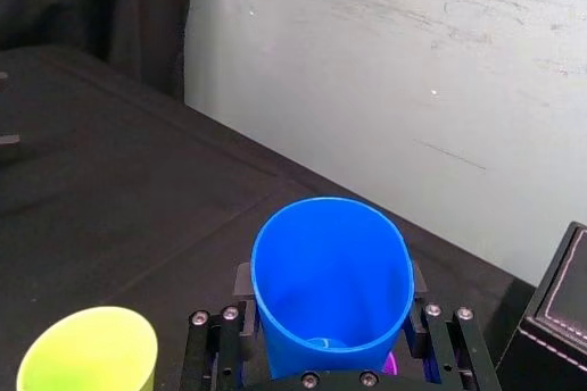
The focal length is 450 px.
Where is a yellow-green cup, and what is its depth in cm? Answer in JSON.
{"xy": [96, 356], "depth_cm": 25.3}
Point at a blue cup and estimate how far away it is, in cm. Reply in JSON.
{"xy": [331, 260], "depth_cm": 18.5}
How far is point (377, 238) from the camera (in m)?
0.173
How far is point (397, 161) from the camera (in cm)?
76.8
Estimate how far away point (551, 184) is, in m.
0.614
